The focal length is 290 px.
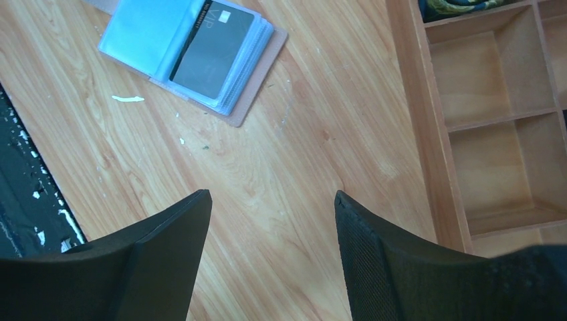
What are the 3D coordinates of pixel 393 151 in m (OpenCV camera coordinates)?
(0.105, -0.007, 0.268)

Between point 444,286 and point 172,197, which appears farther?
point 172,197

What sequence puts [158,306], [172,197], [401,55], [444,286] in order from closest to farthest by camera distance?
[444,286], [158,306], [401,55], [172,197]

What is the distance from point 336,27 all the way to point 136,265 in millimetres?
267

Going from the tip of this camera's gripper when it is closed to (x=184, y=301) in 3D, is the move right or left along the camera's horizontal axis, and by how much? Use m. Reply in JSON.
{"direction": "left", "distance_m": 0.032}

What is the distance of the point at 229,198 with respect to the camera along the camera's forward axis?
0.916ft

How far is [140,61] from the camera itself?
26.6cm

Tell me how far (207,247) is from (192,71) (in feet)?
0.55

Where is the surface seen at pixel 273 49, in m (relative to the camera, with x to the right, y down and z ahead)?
(-0.007, -0.105, 0.274)

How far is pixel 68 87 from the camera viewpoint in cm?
29.3

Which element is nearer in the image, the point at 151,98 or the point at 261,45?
the point at 261,45

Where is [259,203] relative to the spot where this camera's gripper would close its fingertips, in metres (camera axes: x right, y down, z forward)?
(-0.015, 0.024, 0.128)

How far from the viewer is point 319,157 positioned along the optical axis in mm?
273

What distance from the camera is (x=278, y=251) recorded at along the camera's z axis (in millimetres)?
275

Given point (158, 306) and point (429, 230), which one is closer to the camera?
point (158, 306)

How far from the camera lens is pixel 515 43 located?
239 mm

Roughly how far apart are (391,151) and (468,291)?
0.23 meters

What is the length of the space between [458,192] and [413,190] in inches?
2.01

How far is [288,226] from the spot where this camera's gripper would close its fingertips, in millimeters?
134

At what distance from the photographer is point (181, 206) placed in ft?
0.38

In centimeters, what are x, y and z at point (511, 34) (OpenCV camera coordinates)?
(19.5, -10.5, 24.1)

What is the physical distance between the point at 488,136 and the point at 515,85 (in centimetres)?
4.8

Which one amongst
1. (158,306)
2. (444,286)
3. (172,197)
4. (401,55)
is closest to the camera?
(444,286)

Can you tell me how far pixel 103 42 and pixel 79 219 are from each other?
0.17m

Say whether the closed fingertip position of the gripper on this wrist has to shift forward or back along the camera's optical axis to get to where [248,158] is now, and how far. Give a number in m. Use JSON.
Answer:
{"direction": "forward", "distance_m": 0.129}

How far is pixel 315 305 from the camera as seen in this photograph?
0.27 metres

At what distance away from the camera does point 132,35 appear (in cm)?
26.1
